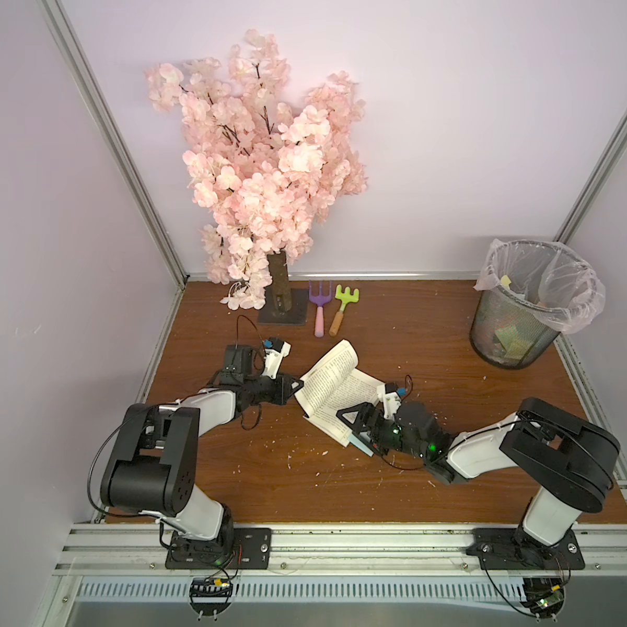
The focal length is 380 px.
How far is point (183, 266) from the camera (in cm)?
126.0
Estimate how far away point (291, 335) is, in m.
1.09
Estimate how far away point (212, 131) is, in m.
0.78
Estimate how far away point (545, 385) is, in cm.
98.2
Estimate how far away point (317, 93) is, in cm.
80.5
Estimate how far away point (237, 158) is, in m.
0.77
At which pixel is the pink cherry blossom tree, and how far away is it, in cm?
(262, 170), 68.8 cm
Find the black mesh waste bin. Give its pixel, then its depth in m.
(507, 331), 0.940 m
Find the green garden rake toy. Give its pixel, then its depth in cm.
(345, 297), 117.6 cm
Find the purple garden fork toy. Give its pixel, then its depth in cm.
(320, 300), 116.9 cm
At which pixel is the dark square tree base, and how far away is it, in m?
(297, 314), 1.146 m
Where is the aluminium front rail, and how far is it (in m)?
(352, 550), 0.763 m
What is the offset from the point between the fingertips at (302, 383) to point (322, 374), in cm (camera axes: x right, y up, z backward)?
4.7, 2.3, -0.2
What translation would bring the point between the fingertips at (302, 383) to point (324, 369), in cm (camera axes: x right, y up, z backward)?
5.4, 3.4, -0.4
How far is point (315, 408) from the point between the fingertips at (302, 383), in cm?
6.7
